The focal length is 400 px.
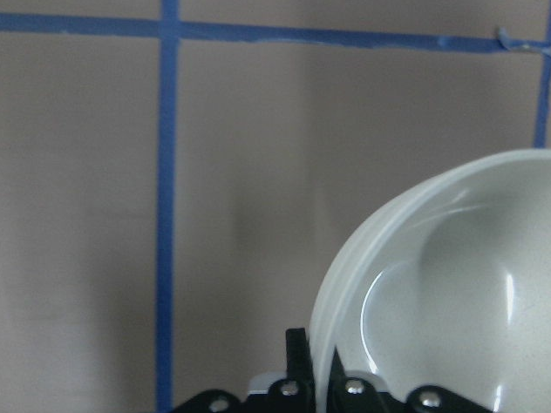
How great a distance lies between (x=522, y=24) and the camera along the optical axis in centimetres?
26.6

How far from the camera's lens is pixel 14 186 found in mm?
224

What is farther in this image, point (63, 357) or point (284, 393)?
point (63, 357)

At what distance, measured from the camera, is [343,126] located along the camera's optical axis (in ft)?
0.828

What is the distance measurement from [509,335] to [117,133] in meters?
0.225

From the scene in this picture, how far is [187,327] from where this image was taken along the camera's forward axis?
0.816ft

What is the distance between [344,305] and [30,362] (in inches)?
7.95

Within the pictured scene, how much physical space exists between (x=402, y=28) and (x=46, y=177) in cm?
22.9

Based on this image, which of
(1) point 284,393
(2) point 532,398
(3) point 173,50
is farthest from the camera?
(3) point 173,50

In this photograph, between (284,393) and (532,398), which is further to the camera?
(532,398)

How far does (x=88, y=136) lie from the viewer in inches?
8.97

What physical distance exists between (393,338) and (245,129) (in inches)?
5.56

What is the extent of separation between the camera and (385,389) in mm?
120

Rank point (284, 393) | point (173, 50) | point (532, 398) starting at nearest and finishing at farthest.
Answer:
point (284, 393) < point (532, 398) < point (173, 50)

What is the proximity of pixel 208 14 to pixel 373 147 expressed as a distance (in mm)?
127

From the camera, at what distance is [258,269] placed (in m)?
0.253

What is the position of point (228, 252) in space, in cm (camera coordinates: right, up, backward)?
(-2.9, -2.8, -24.8)

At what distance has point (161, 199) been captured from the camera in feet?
0.781

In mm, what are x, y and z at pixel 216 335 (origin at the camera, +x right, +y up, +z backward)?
(-37, -80, -253)

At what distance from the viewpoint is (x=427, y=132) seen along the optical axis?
26.3 centimetres

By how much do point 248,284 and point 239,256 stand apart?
19 millimetres

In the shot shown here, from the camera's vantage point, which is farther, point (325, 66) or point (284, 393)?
point (325, 66)

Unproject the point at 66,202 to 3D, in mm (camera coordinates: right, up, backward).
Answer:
(-118, 2, -230)
